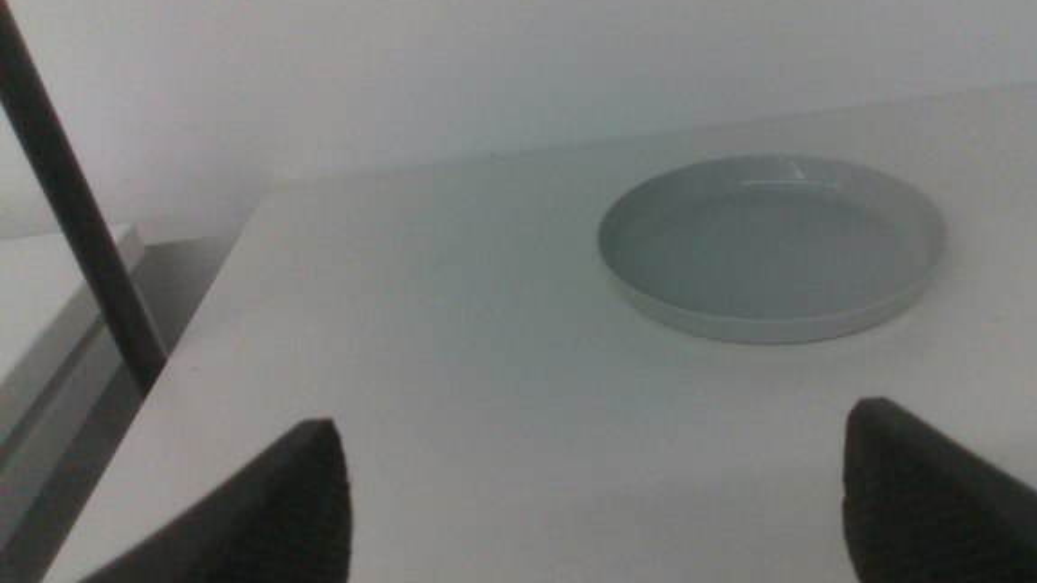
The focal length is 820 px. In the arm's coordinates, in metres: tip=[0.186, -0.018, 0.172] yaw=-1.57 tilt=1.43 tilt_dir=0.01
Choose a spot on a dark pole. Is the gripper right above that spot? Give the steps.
Dark pole: at (29, 111)
Spot straight below the gripper: below the picture
Error right in the picture ≈ -0.254 m
Error up in the picture ≈ 0.271 m
Picture right, in the arm's axes = (cos(yaw), sin(yaw)) = (cos(-1.57), sin(-1.57)) = (0.001, -1.000)
Picture up, in the arm's axes = (-sin(yaw), cos(yaw)) = (1.000, 0.001)
Move = error right · picture right + error up · picture up = -0.254 · (0.001, -1.000) + 0.271 · (1.000, 0.001) = (0.271, 0.254) m
New position = tip + move = (0.186, -0.018) + (0.271, 0.254) = (0.457, 0.236) m
Length of the move = √(0.271² + 0.254²) = 0.371 m
Lined up (within 0.02 m)? 0.371 ≥ 0.02, so no
